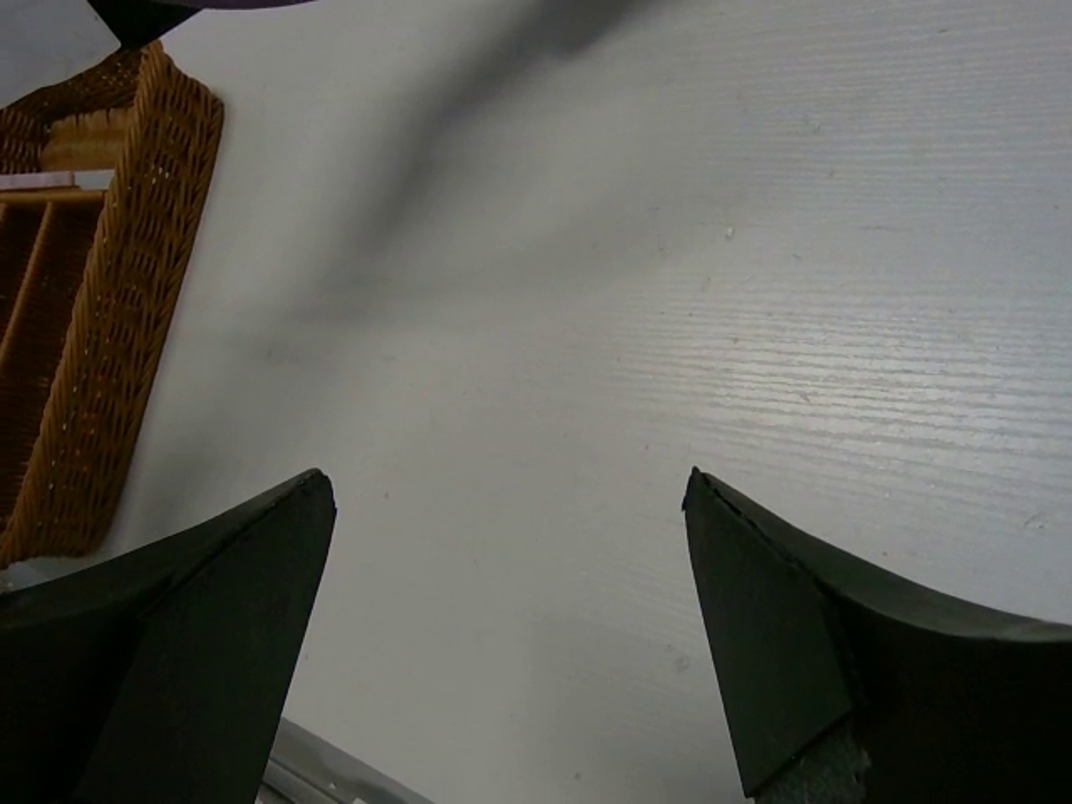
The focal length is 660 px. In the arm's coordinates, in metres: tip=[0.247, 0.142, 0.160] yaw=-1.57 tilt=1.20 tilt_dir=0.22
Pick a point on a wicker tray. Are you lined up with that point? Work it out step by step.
Wicker tray: pixel (148, 252)
Going straight down, the gripper lands at: (694, 529)
Offset right in the picture: about -0.374 m
Offset up in the picture: about 0.205 m
Picture right, in the arm's axes = (cos(yaw), sin(yaw)) = (cos(-1.57), sin(-1.57)) = (0.001, -1.000)
Picture up, in the arm's axes = (-sin(yaw), cos(yaw)) = (1.000, 0.001)
Move = offset right * picture right + offset up * picture up = -0.374 * (0.001, -1.000) + 0.205 * (1.000, 0.001) = (0.205, 0.374) m
New position = tip + move = (0.247, 0.142) + (0.205, 0.374) = (0.452, 0.516) m
Length of the move = sqrt(0.205^2 + 0.374^2) = 0.426 m
Lined up (within 0.02 m)? 0.426 >= 0.02, so no
